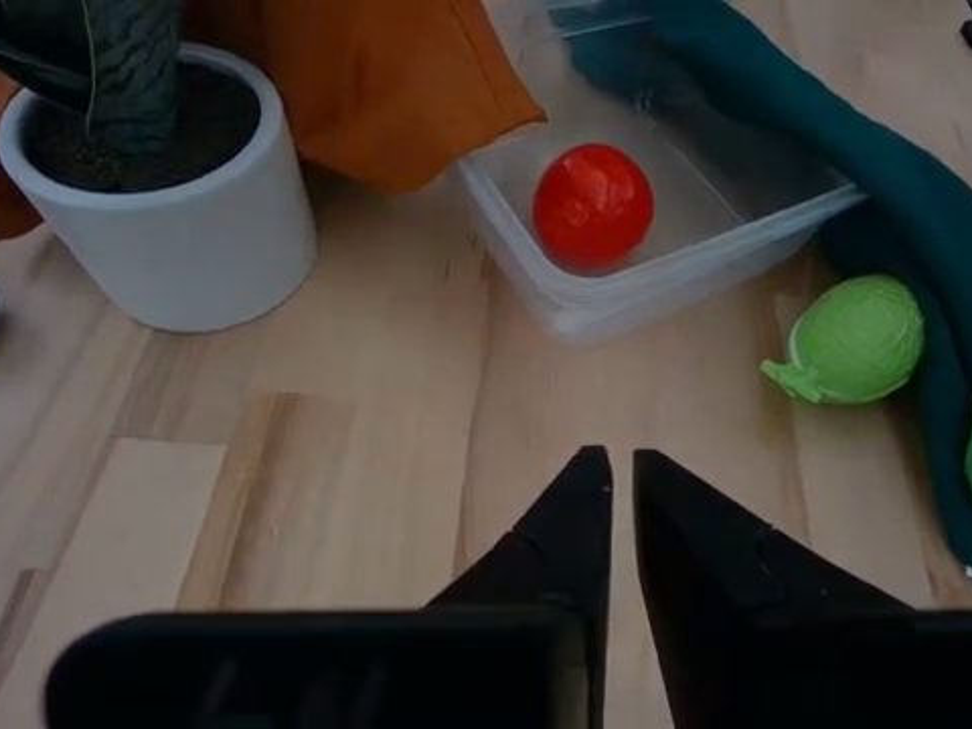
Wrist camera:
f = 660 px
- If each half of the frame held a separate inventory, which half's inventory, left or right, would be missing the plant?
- right
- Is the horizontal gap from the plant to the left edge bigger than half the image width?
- no
